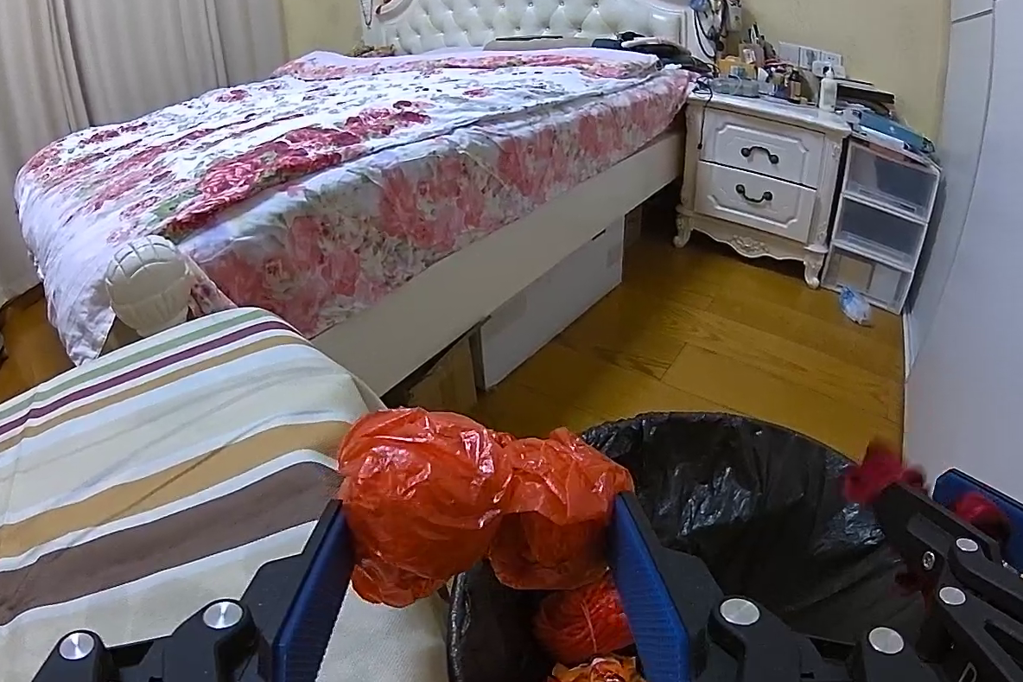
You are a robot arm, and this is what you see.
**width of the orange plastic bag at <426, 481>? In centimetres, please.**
3.2cm

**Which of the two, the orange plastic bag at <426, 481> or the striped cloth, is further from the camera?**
the striped cloth

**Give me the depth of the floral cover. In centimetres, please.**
62.1cm

